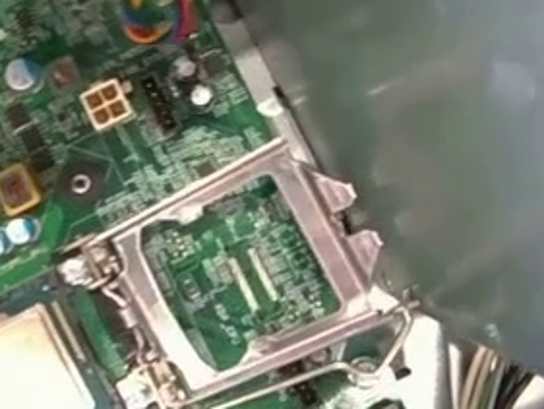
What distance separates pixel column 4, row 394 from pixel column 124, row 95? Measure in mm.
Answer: 80 millimeters or so.
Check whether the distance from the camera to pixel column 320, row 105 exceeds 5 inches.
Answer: yes
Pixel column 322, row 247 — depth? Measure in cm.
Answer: 18.0 centimeters, roughly.
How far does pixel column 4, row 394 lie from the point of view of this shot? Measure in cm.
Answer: Close to 18.6 centimeters.
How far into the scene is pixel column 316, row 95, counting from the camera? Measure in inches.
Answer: 6.9 inches or so.
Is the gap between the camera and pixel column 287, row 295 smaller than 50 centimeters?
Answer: yes
